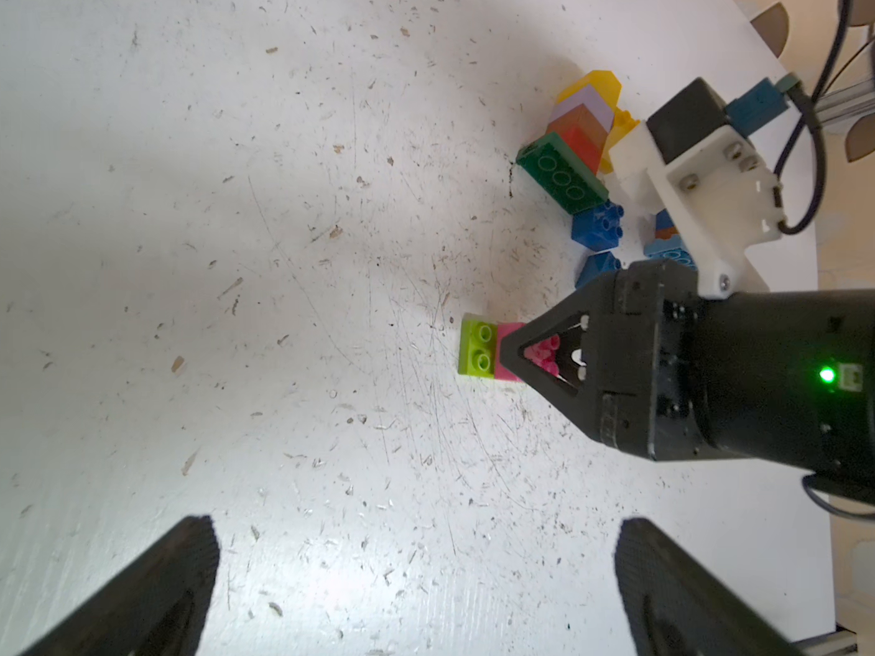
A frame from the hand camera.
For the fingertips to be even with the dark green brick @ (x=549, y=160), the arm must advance 238 mm.
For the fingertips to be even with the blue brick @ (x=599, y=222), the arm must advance 235 mm.
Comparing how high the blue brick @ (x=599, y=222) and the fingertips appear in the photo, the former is higher.
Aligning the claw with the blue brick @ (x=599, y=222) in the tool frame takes 134 mm to the right and 1 mm up.
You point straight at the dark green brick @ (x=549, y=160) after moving 93 mm to the right and 42 mm up.
